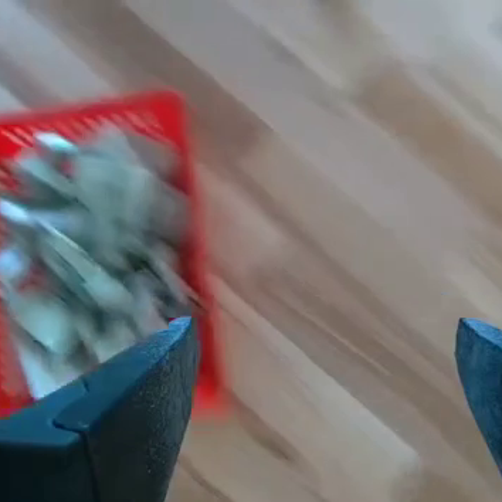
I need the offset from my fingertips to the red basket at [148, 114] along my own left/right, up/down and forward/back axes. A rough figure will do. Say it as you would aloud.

left by eighty-three millimetres, up by forty-one millimetres, forward by one hundred fifty-two millimetres

